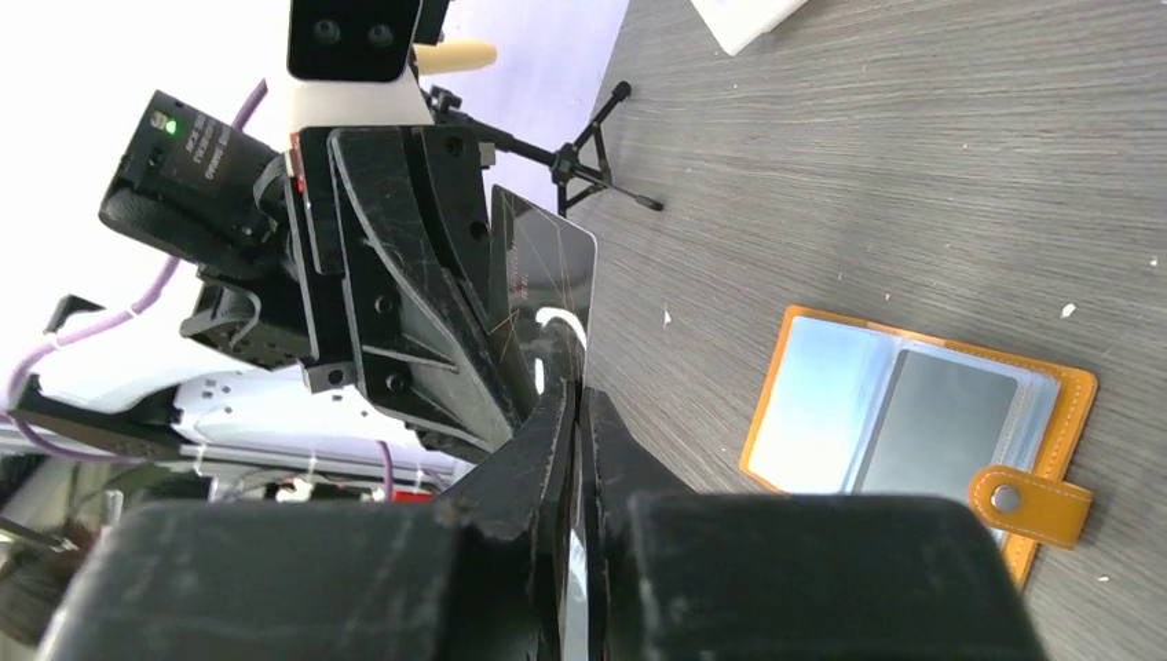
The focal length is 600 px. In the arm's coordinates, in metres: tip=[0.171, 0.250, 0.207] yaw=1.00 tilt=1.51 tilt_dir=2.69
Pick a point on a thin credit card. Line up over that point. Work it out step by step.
Thin credit card: at (941, 420)
Spot straight below the gripper: (1014, 505)
Offset right in the image: about -0.009 m
Offset up in the image: about 0.037 m
Image right, in the arm's axes = (cos(yaw), sin(yaw)) = (cos(1.00), sin(1.00)) = (0.540, 0.841)
Image up, in the arm's axes = (-sin(yaw), cos(yaw)) = (-0.841, 0.540)
Move = offset right * image right + offset up * image up = -0.009 * (0.540, 0.841) + 0.037 * (-0.841, 0.540) = (-0.036, 0.012) m
New position = tip + move = (0.171, 0.250) + (-0.036, 0.012) = (0.135, 0.262) m
Distance to move = sqrt((-0.036)^2 + 0.012^2) = 0.038 m
Lined up before the move (within 0.02 m)? 0.038 >= 0.02, so no
